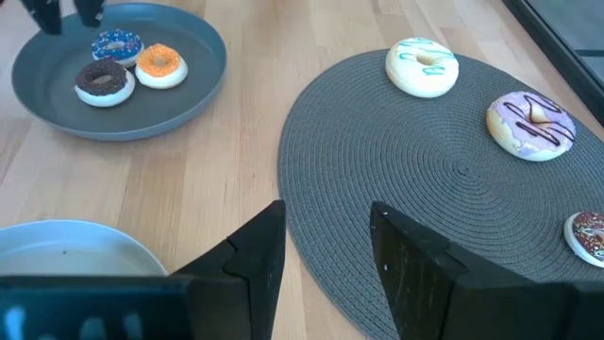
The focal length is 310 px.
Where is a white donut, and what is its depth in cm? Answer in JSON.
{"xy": [422, 65], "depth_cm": 34.2}
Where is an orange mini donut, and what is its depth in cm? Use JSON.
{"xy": [162, 70], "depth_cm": 30.9}
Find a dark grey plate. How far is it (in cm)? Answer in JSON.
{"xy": [53, 57], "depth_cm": 31.7}
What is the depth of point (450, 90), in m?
0.370
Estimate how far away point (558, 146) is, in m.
0.304
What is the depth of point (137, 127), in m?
0.287
